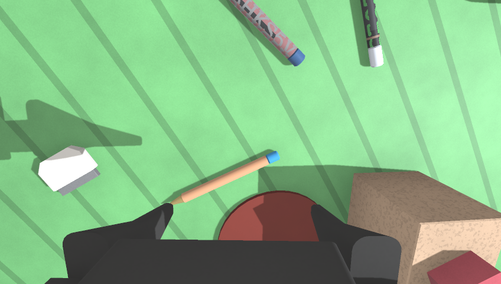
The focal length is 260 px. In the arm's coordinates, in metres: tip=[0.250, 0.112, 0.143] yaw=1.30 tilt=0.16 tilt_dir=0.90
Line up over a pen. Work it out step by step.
Pen: at (227, 178)
Going straight down, the gripper lands at: (232, 153)
Error right in the picture ≈ -0.004 m
Error up in the picture ≈ -0.018 m
Picture right, in the arm's axes = (cos(yaw), sin(yaw)) = (cos(1.30), sin(1.30)) = (0.267, 0.964)
Picture up, in the arm's axes = (-sin(yaw), cos(yaw)) = (-0.964, 0.267)
Move = error right · picture right + error up · picture up = -0.004 · (0.267, 0.964) + (-0.018) · (-0.964, 0.267) = (0.016, -0.009) m
New position = tip + move = (0.250, 0.112) + (0.016, -0.009) = (0.266, 0.103) m
Distance to move = √(0.016² + (-0.009)²) = 0.018 m
Already lined up (within 0.02 m)? 0.018 < 0.02, so yes
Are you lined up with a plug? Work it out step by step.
Plug: at (68, 169)
Going straight down, the gripper lands at: (232, 153)
Error right in the picture ≈ -0.117 m
Error up in the picture ≈ -0.004 m
Picture right, in the arm's axes = (cos(yaw), sin(yaw)) = (cos(1.30), sin(1.30)) = (0.267, 0.964)
Picture up, in the arm's axes = (-sin(yaw), cos(yaw)) = (-0.964, 0.267)
Move = error right · picture right + error up · picture up = -0.117 · (0.267, 0.964) + (-0.004) · (-0.964, 0.267) = (-0.027, -0.114) m
New position = tip + move = (0.250, 0.112) + (-0.027, -0.114) = (0.223, -0.002) m
Distance to move = √((-0.027)² + (-0.114)²) = 0.117 m
Lined up (within 0.02 m)? 0.117 ≥ 0.02, so no
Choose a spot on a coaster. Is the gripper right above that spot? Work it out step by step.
Coaster: at (271, 218)
Going straight down, the gripper lands at: (232, 153)
Error right in the picture ≈ 0.032 m
Error up in the picture ≈ -0.059 m
Picture right, in the arm's axes = (cos(yaw), sin(yaw)) = (cos(1.30), sin(1.30)) = (0.267, 0.964)
Picture up, in the arm's axes = (-sin(yaw), cos(yaw)) = (-0.964, 0.267)
Move = error right · picture right + error up · picture up = 0.032 · (0.267, 0.964) + (-0.059) · (-0.964, 0.267) = (0.065, 0.015) m
New position = tip + move = (0.250, 0.112) + (0.065, 0.015) = (0.315, 0.127) m
Distance to move = √(0.065² + 0.015²) = 0.067 m
Lined up (within 0.02 m)? 0.067 ≥ 0.02, so no
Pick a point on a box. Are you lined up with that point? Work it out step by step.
Box: at (423, 220)
Going straight down, the gripper lands at: (232, 153)
Error right in the picture ≈ 0.109 m
Error up in the picture ≈ -0.023 m
Picture right, in the arm's axes = (cos(yaw), sin(yaw)) = (cos(1.30), sin(1.30)) = (0.267, 0.964)
Picture up, in the arm's axes = (-sin(yaw), cos(yaw)) = (-0.964, 0.267)
Move = error right · picture right + error up · picture up = 0.109 · (0.267, 0.964) + (-0.023) · (-0.964, 0.267) = (0.051, 0.099) m
New position = tip + move = (0.250, 0.112) + (0.051, 0.099) = (0.301, 0.211) m
Distance to move = √(0.051² + 0.099²) = 0.111 m
Lined up (within 0.02 m)? 0.111 ≥ 0.02, so no
